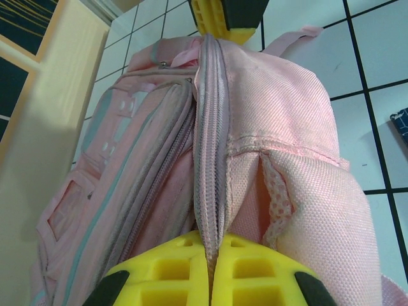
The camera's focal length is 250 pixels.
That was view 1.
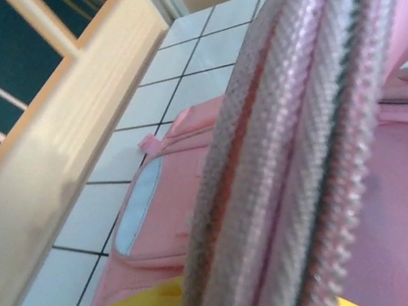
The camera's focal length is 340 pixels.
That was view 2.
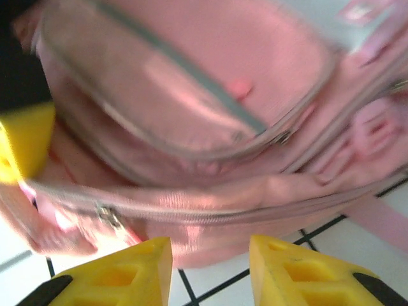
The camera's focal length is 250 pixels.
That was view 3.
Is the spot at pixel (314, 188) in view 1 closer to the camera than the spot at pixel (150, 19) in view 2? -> yes
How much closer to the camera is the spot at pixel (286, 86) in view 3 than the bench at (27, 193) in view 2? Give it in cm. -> 29.6 cm
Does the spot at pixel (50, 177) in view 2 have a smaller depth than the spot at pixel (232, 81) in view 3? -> no
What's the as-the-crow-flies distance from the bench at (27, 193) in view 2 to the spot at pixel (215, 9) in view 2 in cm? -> 45.3 cm
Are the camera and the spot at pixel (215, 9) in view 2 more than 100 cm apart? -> no
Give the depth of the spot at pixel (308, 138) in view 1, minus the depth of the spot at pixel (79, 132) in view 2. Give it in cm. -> -44.7 cm
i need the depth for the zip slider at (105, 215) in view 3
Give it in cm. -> 13.3 cm
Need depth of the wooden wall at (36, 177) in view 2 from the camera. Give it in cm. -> 47.9 cm
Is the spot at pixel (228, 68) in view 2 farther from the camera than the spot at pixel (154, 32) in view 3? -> yes
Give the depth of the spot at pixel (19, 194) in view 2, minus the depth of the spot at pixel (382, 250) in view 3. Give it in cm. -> 27.2 cm
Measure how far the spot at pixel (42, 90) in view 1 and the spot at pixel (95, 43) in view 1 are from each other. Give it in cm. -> 20.7 cm
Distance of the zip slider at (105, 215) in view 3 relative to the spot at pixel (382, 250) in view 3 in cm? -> 19.8 cm
